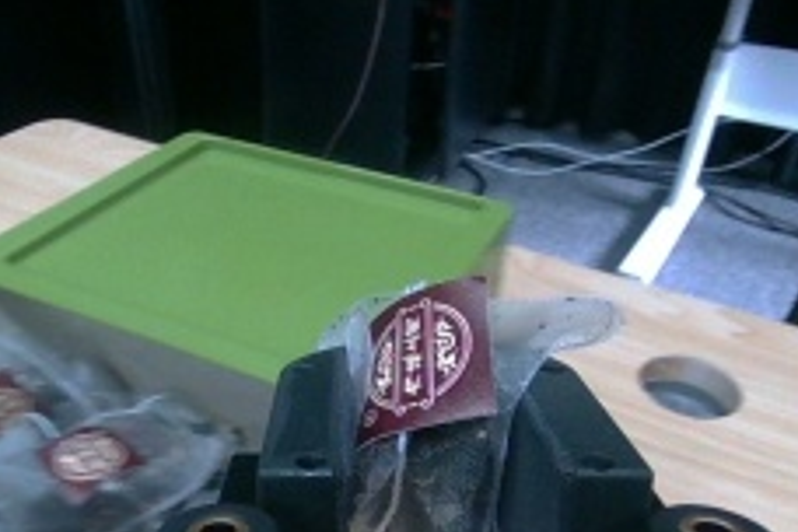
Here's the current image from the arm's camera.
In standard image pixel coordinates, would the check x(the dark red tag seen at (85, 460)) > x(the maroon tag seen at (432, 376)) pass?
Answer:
no
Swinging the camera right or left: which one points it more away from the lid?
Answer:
right
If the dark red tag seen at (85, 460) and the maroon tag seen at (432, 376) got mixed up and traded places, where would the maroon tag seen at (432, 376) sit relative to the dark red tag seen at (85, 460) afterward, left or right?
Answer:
left
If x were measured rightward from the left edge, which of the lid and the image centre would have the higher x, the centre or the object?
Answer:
the centre
